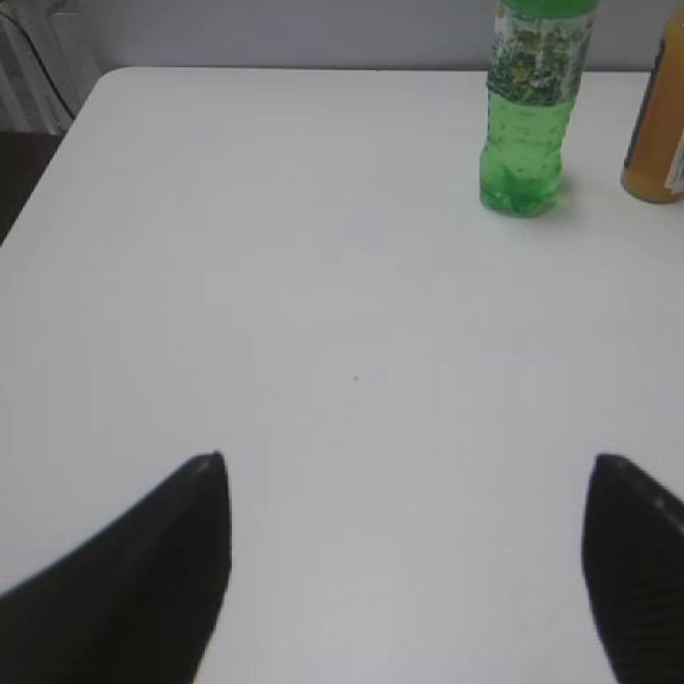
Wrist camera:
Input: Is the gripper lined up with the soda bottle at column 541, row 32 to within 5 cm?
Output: no
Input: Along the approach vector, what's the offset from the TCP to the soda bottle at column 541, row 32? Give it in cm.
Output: That'd be 31.4 cm.
